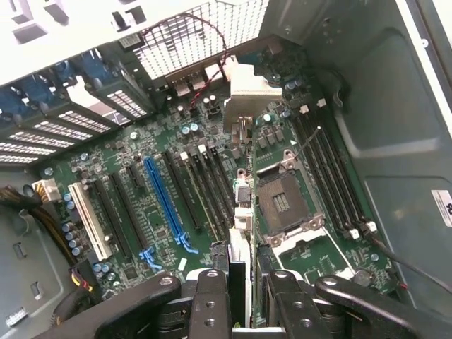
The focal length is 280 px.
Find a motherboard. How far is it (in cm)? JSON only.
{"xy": [151, 193], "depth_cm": 30.4}
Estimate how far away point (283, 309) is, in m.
0.085
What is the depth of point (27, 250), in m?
0.252
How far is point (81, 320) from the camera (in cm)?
7.9
